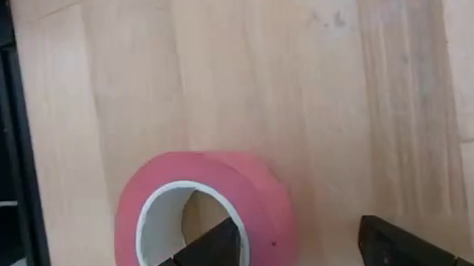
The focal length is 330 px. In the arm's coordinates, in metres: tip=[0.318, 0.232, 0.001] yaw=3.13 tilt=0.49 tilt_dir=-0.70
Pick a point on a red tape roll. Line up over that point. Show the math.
Red tape roll: at (266, 219)
Spot straight below the gripper: (300, 229)
Error right in the picture ≈ -0.006 m
Error up in the picture ≈ 0.005 m
Picture right, in the arm's axes = (cos(yaw), sin(yaw)) = (cos(3.13), sin(3.13)) = (-1.000, 0.012)
Picture up, in the arm's axes = (-sin(yaw), cos(yaw)) = (-0.012, -1.000)
Move = error right × picture right + error up × picture up = -0.006 × (-1.000, 0.012) + 0.005 × (-0.012, -1.000) = (0.006, -0.005) m
New position = tip + move = (0.318, 0.232) + (0.006, -0.005) = (0.324, 0.227) m
Distance to move = √(0.006² + (-0.005)²) = 0.008 m
Lined up to begin with (within 0.02 m)? 0.008 < 0.02, so yes
